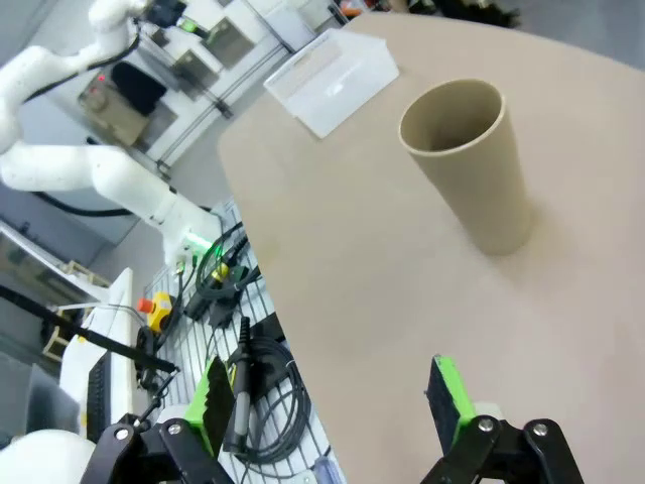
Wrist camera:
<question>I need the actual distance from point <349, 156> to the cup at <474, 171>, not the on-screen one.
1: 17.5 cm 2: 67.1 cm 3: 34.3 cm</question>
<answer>3</answer>
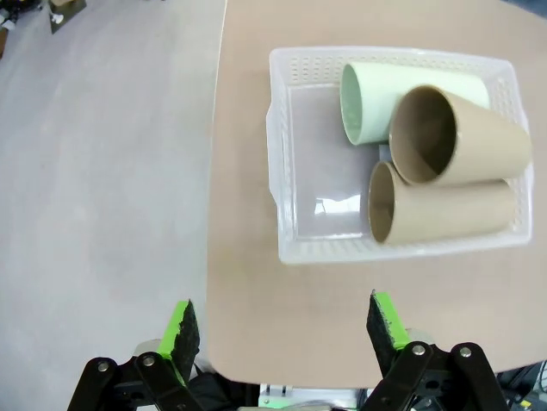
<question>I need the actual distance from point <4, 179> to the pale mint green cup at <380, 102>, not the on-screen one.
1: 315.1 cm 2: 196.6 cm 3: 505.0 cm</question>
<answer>2</answer>
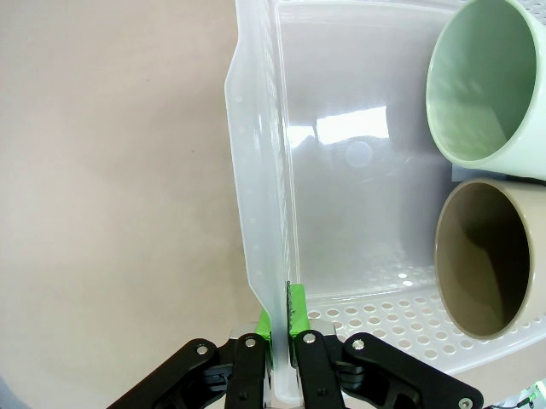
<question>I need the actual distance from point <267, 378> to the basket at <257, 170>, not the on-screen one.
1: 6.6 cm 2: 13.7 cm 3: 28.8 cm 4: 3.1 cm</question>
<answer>1</answer>
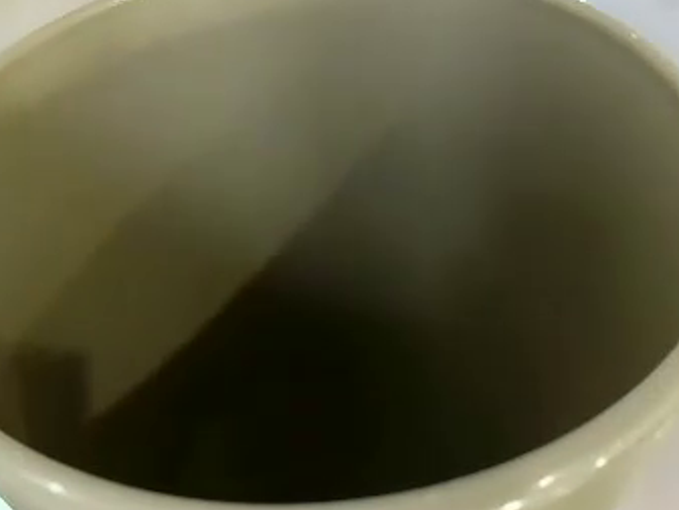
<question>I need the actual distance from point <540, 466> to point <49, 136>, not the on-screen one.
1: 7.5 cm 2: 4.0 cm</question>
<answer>1</answer>
